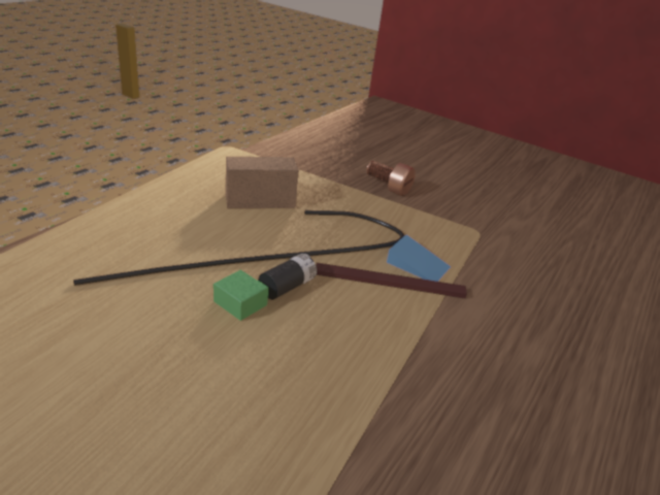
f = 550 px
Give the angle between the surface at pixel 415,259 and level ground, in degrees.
16°
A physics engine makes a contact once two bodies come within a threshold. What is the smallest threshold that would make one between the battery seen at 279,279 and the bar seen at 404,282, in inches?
0.3 in
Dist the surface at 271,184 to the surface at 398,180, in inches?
6.3 in
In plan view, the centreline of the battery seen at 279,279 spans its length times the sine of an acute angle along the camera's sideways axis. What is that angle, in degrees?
38°
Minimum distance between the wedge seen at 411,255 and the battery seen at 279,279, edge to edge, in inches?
3.4 in
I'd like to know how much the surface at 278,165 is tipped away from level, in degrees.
2°
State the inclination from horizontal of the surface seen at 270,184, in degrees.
90°
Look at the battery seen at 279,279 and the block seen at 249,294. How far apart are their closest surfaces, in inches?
0.3 in
